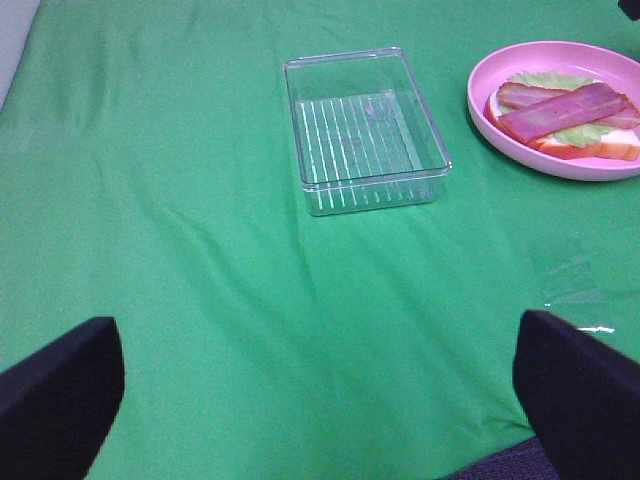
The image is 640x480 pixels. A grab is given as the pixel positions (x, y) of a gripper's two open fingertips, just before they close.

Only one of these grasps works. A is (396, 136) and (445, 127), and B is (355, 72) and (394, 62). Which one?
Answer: A

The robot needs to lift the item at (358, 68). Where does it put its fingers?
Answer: [[395, 132], [440, 120]]

